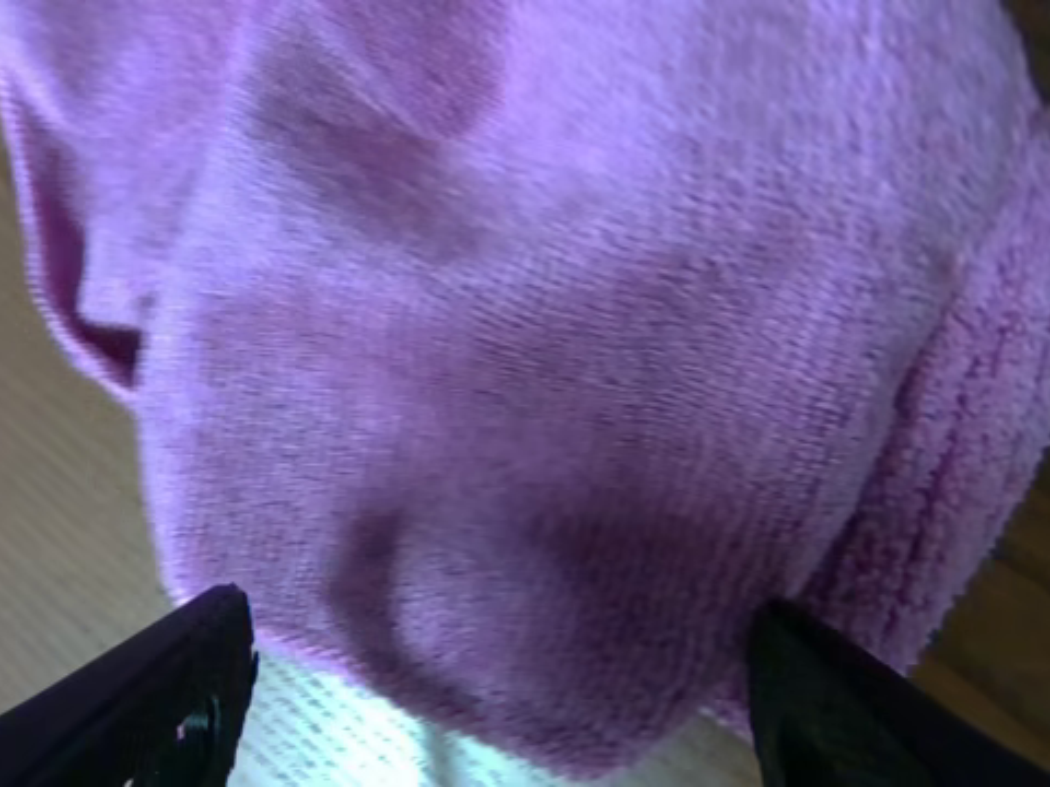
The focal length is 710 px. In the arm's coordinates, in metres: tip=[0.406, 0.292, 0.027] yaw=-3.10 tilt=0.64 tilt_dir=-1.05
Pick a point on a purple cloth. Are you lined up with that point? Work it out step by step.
Purple cloth: at (580, 298)
Spot straight below the gripper: (499, 649)
Gap right in the image ≈ 0.012 m
Gap up in the image ≈ 0.047 m
Image right, in the arm's axes = (cos(yaw), sin(yaw)) = (cos(-3.10), sin(-3.10)) = (-0.999, -0.042)
Image up, in the arm's axes = (-sin(yaw), cos(yaw)) = (0.042, -0.999)
Move = gap right × image right + gap up × image up = 0.012 × (-0.999, -0.042) + 0.047 × (0.042, -0.999) = (-0.010, -0.047) m
Goal = tip + move = (0.406, 0.292) + (-0.010, -0.047) = (0.396, 0.245) m
Length of the move = √((-0.010)² + (-0.047)²) = 0.048 m
Lined up (within 0.02 m)? 0.048 ≥ 0.02, so no
